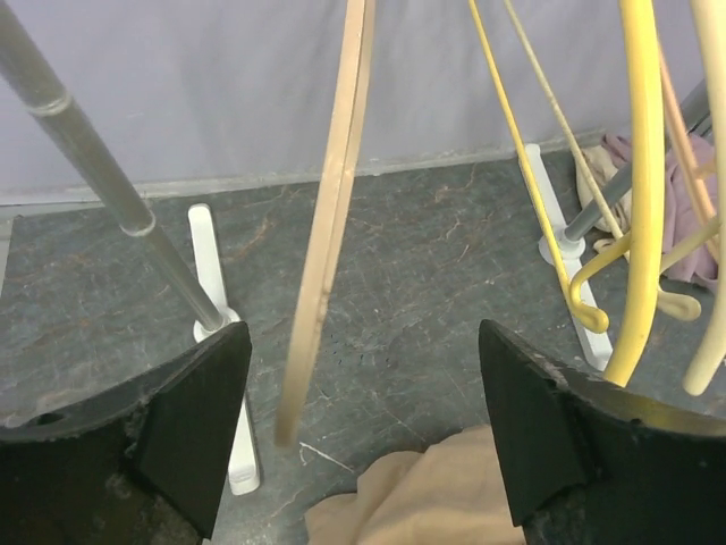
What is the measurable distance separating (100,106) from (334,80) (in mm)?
275

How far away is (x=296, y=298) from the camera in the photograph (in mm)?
584

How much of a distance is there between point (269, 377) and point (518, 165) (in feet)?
1.67

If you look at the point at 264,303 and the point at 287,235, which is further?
the point at 287,235

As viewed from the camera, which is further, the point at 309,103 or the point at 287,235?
the point at 287,235

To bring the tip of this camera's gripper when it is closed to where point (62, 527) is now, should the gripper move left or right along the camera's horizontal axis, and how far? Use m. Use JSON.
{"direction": "left", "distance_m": 0.040}

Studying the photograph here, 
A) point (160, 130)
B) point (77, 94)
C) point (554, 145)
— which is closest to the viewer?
point (77, 94)

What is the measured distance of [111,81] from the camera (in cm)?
48.5

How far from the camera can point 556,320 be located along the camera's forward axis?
597 millimetres

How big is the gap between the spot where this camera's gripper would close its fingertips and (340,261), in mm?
467

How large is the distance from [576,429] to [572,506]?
0.01m

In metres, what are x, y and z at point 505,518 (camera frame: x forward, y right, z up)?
(0.335, 0.103, -0.188)

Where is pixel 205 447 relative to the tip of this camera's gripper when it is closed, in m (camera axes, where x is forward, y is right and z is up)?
(-0.042, -0.038, -0.024)

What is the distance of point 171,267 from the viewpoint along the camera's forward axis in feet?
1.23

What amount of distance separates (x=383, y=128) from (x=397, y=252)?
0.575 feet

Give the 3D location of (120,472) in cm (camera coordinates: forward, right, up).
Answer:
(7.1, -4.0, -3.3)

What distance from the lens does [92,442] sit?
0.209 feet

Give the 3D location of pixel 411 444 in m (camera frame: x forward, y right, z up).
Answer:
(0.510, 0.047, -0.199)

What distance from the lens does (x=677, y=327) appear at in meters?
0.60

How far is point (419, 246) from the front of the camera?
634 mm

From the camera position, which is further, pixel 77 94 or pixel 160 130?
pixel 160 130

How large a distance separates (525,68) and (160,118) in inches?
18.58

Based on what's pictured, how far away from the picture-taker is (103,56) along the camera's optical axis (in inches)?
18.06

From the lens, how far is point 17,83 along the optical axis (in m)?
0.20

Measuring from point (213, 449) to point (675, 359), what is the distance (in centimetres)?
65.2

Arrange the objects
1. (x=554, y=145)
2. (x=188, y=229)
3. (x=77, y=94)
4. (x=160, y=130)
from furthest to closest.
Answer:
1. (x=554, y=145)
2. (x=188, y=229)
3. (x=160, y=130)
4. (x=77, y=94)

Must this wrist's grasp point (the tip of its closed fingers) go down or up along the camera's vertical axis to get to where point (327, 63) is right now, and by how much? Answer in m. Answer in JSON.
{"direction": "up", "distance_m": 0.263}
